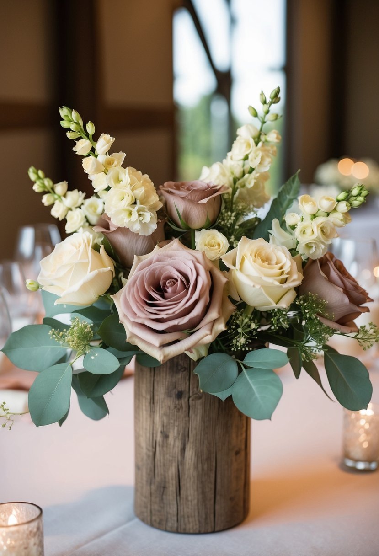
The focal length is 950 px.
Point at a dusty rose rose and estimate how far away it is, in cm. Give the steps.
Location: (173, 302)
Edge pixels: (131, 343), (211, 264)
Apparent span = √((211 − 131)² + (343 − 264)²) = 112 px
Actual span ≈ 9.2 cm
Depth = focal length × actual span / apparent span = 950 × 9.2 / 112 = 78.0 cm
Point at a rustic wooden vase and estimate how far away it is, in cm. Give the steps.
Location: (188, 452)
Edge pixels: (168, 362), (206, 531)
Apparent span = √((206 − 168)² + (531 − 362)²) = 173 px
Actual span ≈ 15.8 cm
Depth = focal length × actual span / apparent span = 950 × 15.8 / 173 = 86.8 cm
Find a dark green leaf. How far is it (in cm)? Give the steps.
Location: (279, 206)
Edge pixels: (256, 238), (298, 170)
Apparent span = √((298 − 256)² + (238 − 170)²) = 80 px
Actual span ≈ 7.6 cm
Depth = focal length × actual span / apparent span = 950 × 7.6 / 80 = 90.2 cm
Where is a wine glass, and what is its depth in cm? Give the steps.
Location: (35, 246)
Edge pixels: (24, 271), (46, 224)
Apparent span = √((46 − 24)² + (271 − 224)²) = 52 px
Actual span ≈ 8.6 cm
Depth = focal length × actual span / apparent span = 950 × 8.6 / 52 = 157.1 cm
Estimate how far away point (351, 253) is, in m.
1.330
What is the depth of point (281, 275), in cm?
78.4
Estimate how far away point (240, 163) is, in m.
0.913
